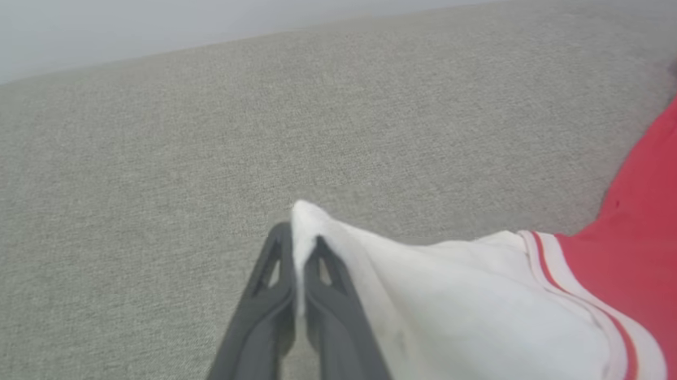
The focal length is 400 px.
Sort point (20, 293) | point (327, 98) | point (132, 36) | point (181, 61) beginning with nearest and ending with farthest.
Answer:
point (20, 293), point (327, 98), point (181, 61), point (132, 36)

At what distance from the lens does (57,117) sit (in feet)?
1.019

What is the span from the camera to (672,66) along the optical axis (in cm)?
32.5

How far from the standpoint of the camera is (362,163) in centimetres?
25.3

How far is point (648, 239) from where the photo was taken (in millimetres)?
202

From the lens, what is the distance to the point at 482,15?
16.13 inches

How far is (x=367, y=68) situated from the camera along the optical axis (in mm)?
335

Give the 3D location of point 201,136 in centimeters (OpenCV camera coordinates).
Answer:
(-9.7, -3.8, 27.9)

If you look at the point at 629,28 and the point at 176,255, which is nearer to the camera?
the point at 176,255

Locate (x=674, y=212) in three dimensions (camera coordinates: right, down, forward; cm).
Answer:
(18.2, 1.2, 21.5)

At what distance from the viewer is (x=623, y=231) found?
0.684ft

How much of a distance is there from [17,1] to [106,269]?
510mm

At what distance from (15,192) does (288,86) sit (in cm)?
20.7

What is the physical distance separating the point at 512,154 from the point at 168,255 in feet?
0.702

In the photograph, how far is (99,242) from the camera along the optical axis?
0.708 ft

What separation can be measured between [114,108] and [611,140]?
1.198ft

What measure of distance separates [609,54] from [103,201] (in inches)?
15.92

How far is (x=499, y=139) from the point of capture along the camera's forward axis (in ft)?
0.867

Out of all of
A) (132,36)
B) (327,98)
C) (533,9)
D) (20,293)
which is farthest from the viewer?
(132,36)

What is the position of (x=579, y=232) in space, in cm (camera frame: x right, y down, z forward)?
(12.8, 2.3, 21.3)

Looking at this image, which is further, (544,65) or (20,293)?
(544,65)

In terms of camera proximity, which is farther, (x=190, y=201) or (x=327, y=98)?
(x=327, y=98)

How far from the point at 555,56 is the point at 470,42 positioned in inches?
2.75
